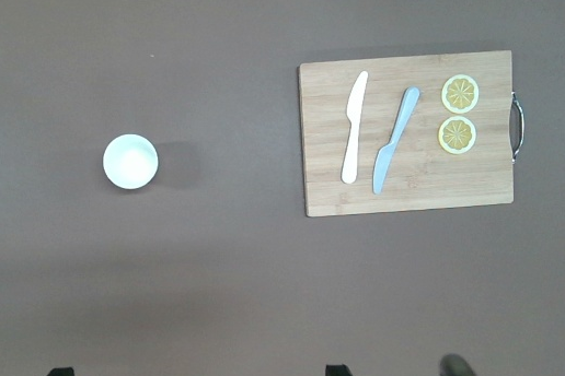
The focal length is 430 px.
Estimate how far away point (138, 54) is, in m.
0.662
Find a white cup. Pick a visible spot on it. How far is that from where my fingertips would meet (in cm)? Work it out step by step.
Where the fingertips would meet: at (200, 372), depth ~ 16.4 cm
White cup: at (129, 155), depth ~ 60.1 cm
Ahead = object depth - fingertip depth = 60.1 - 16.4 = 43.7 cm
Right of the fingertips ~ -12.9 cm
Down from the fingertips ~ -14.8 cm
Total distance = sqrt(ahead**2 + right**2 + down**2) = sqrt(43.7**2 + (-12.9)**2 + (-14.8)**2) = 47.9 cm
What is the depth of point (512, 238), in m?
0.683
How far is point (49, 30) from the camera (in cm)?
65.9
